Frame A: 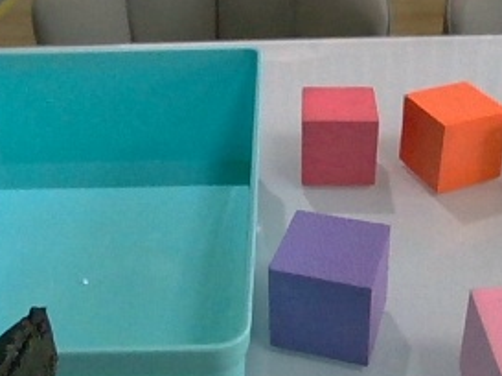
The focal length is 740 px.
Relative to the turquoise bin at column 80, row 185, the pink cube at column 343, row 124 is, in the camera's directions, 0.21 m to the right, 0.05 m up and 0.04 m back.
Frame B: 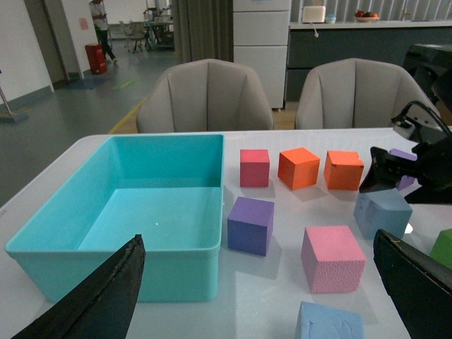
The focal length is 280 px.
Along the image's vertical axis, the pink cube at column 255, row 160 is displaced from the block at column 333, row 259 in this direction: up.
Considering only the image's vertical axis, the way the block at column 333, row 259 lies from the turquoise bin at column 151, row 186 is down.
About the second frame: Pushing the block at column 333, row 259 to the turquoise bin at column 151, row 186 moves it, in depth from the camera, farther
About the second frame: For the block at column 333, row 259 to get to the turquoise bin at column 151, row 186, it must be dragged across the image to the left.
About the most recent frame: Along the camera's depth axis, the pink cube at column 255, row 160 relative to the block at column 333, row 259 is farther.
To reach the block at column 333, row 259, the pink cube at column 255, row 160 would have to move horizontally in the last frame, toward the right.
